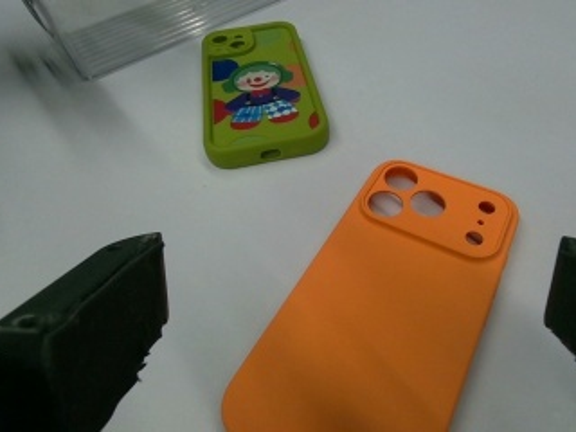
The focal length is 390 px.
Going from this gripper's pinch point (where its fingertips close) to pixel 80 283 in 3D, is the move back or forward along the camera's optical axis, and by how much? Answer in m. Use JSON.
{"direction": "back", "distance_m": 0.042}

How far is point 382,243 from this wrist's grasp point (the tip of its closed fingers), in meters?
0.069

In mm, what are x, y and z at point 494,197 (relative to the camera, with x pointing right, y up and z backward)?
(99, 9, -181)

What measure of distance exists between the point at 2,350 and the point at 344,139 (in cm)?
20.7

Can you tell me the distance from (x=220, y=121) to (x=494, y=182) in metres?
0.164

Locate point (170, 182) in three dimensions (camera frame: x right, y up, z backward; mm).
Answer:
(-68, 19, -234)

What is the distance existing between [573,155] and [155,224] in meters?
0.235

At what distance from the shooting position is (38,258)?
21.1 centimetres

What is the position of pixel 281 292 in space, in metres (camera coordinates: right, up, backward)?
(-0.003, -0.035, -0.179)

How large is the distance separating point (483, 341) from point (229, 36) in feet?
0.923

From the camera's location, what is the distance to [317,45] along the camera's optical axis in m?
0.314

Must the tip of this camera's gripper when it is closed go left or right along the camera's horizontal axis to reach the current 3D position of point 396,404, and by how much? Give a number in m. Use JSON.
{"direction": "right", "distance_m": 0.021}

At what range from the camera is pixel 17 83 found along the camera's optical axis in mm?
333

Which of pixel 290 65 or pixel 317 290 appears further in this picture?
pixel 290 65

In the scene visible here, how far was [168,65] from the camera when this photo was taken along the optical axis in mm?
321

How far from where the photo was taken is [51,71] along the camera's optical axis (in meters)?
0.338

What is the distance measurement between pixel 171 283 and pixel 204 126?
10.1 cm

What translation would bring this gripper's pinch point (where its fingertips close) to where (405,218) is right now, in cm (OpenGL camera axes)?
(3.8, 0.5, -6.8)

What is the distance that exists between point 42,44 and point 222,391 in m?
0.373

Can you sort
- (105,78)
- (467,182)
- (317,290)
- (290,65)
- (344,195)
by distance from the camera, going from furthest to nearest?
(105,78), (290,65), (344,195), (467,182), (317,290)

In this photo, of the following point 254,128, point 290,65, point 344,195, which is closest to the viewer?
point 344,195

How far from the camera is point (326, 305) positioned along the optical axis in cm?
16.1

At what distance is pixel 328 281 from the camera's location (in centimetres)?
16.8

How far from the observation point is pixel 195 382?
0.159 metres

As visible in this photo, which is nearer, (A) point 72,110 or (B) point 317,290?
(B) point 317,290

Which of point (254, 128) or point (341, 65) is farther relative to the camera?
point (341, 65)

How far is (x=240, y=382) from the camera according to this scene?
0.146 meters
